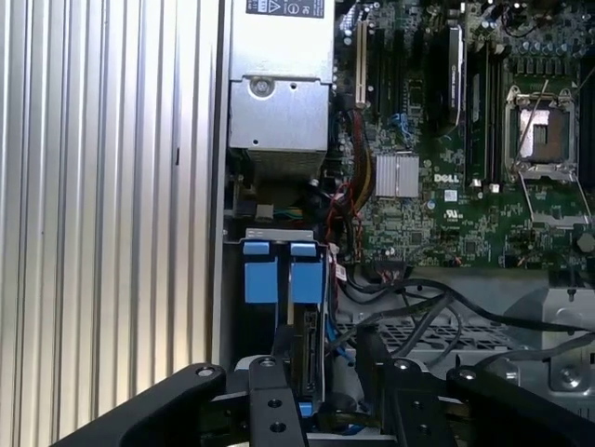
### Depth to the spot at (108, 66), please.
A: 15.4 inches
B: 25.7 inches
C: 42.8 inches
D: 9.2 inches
A

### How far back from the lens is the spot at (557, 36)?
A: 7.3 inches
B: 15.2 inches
B

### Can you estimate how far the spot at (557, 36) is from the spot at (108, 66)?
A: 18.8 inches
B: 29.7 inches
A

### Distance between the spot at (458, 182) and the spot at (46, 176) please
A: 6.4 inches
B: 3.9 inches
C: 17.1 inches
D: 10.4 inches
C

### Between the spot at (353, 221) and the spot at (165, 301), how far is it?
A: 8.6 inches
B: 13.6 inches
A

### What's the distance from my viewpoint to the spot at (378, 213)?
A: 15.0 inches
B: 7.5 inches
A

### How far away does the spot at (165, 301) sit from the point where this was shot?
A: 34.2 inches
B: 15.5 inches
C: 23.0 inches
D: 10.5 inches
B

